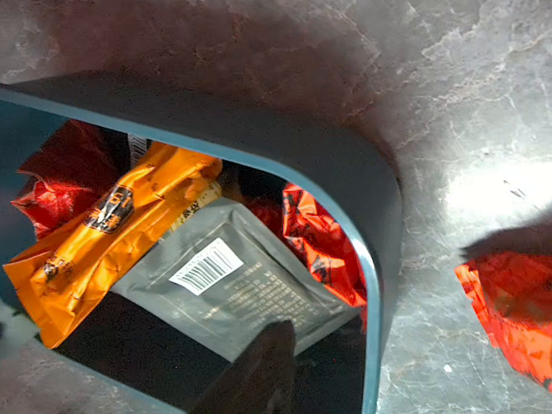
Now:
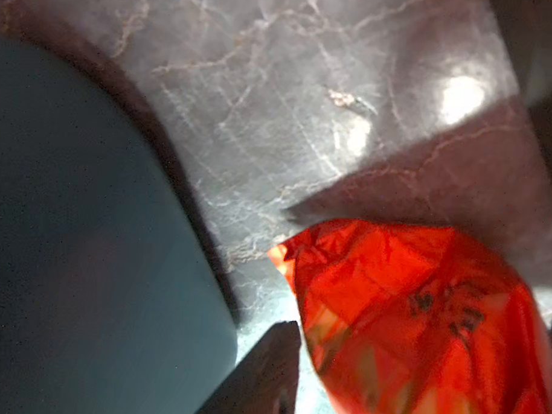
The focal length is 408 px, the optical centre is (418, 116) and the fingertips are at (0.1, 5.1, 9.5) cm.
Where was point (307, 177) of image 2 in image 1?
[476, 223]
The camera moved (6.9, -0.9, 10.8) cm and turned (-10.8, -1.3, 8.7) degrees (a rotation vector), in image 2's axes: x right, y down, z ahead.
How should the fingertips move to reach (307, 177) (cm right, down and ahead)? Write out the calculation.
Same point in image 1: (476, 223)
Lens distortion: small
Corrected for the turn = (476, 223) rotated by (10.8, 1.3, -8.7) degrees = (493, 134)
Disparity in x = 493 - 307 = 186 px
Pixels from centre = 493 - 418 = 75 px
Depth = (focal length * move right - pixels from centre * move ahead) / disparity = (408 * 6.9 - 75 * 10.8) / 186 = (2815.2 - 810) / 186 = 2005.2 / 186 = 10.8 cm
Right of the camera = (x - centre x) * depth / focal length = (307 - 418) * 10.8 / 408 = -2.9 cm
Down from the camera = (y - centre y) * depth / focal length = (177 - 116) * 10.8 / 408 = 1.6 cm
From the fingertips = (right, down, depth) - fingertips = (-2.9, 1.6, 10.8) - (0.1, 5.1, 9.5) = (-3.0, -3.5, 1.3) cm
If I closed now, would that point be between the fingertips? no
